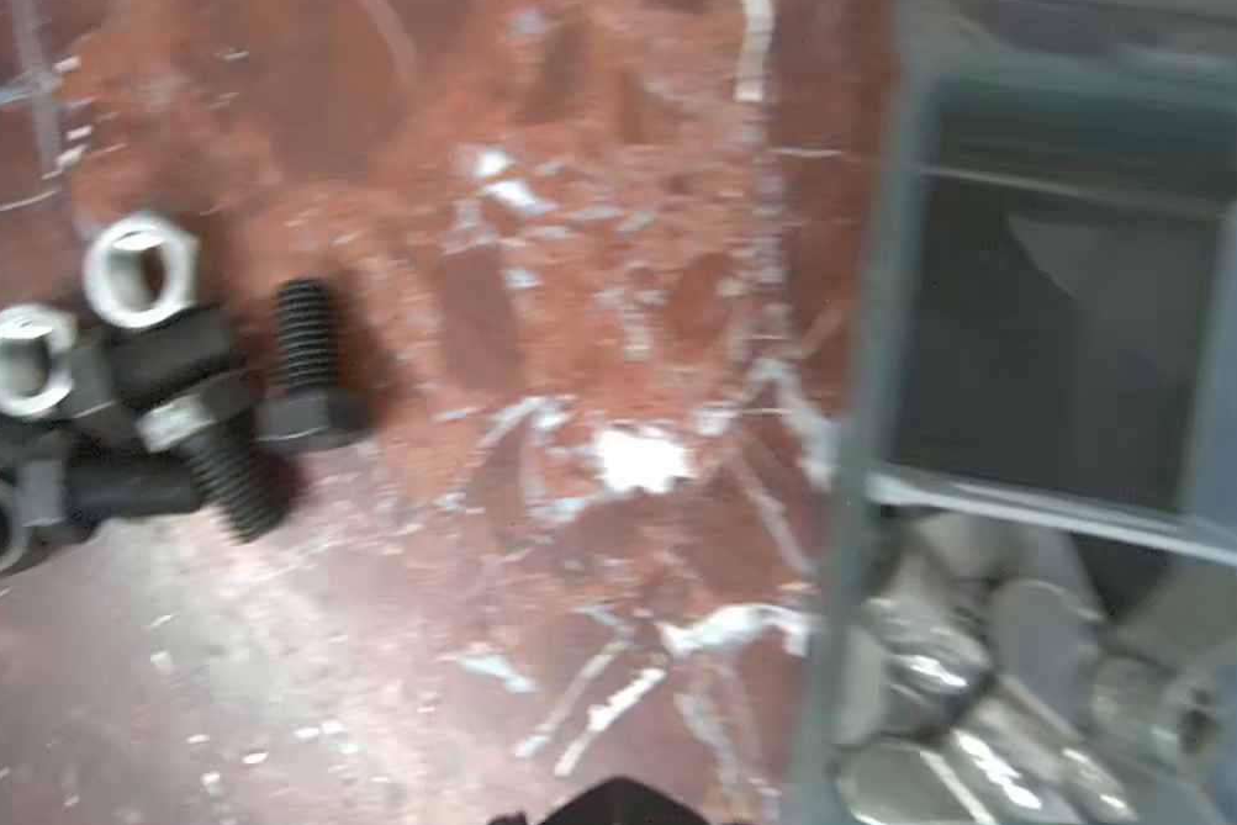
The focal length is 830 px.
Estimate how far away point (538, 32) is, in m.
0.188
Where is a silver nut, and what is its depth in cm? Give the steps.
Position in the image: (138, 258)
Edge pixels: (83, 271), (196, 271)
Apparent span = 196 - 83 = 113 px
Actual span ≈ 2.7 cm
Depth = focal length · actual span / apparent span = 830 · 2.7 / 113 = 19.8 cm
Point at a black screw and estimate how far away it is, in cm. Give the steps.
Position in the image: (195, 427)
Edge pixels: (185, 390), (264, 532)
Apparent span = √((264 - 185)² + (532 - 390)²) = 162 px
Actual span ≈ 3.4 cm
Depth = focal length · actual span / apparent span = 830 · 3.4 / 162 = 17.4 cm
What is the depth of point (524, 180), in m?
0.189
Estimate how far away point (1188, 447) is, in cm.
17.2
